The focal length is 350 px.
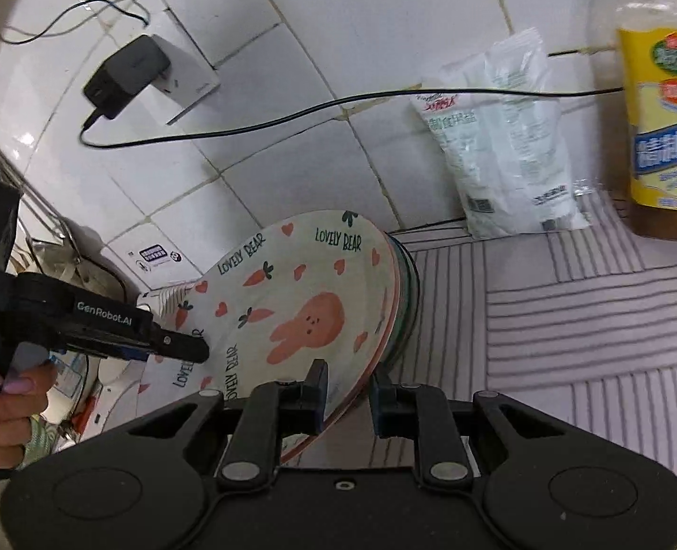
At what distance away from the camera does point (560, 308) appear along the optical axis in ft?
0.700

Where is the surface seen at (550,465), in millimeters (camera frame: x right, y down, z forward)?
(40, 36, 51)

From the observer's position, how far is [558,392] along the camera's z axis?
18.1 centimetres

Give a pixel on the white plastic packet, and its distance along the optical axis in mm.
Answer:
[505, 137], 210 mm

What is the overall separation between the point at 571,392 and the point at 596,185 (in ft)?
0.633

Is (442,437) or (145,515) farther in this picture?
(442,437)

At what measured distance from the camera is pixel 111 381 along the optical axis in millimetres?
346

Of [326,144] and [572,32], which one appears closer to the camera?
[572,32]

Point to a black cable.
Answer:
(255, 127)

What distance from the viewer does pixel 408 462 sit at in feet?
0.657

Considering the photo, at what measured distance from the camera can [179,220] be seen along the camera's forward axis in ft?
1.381

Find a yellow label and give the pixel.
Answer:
(666, 119)

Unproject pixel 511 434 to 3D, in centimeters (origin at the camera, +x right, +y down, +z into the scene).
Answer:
(3.7, 3.4, 6.4)

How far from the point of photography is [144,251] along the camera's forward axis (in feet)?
1.604

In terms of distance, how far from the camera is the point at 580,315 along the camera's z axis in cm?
20.2

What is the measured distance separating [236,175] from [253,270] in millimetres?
144

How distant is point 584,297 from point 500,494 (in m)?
0.220

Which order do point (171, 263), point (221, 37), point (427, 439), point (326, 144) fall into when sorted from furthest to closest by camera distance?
point (171, 263)
point (326, 144)
point (221, 37)
point (427, 439)

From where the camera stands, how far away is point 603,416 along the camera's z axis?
154 millimetres
